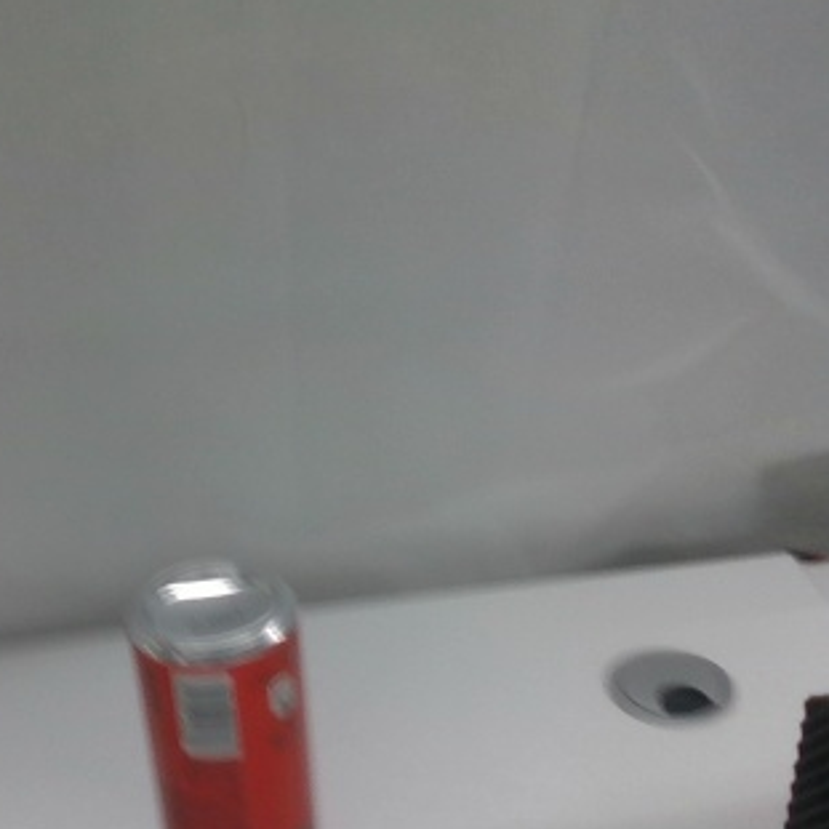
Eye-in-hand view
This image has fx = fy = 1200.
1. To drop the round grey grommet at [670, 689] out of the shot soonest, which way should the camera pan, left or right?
left
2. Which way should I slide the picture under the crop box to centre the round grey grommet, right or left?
left
